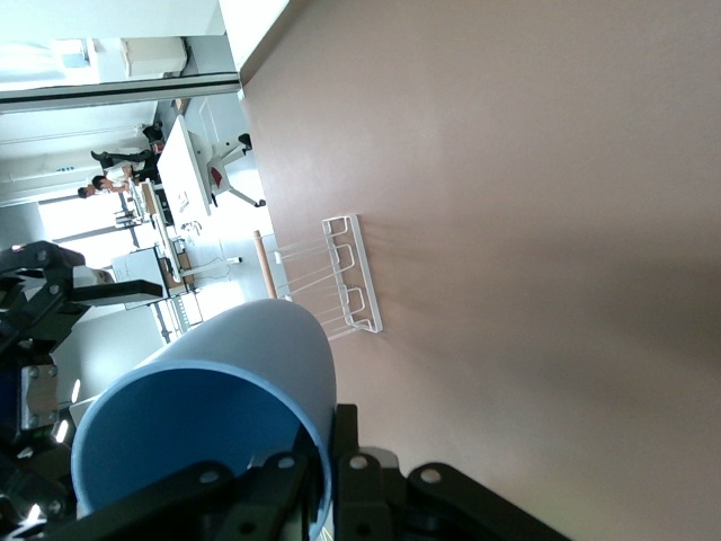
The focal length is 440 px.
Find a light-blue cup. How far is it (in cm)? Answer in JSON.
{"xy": [229, 393], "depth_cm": 21.3}
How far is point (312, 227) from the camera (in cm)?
100.4
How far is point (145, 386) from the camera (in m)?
0.169
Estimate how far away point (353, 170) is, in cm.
76.1
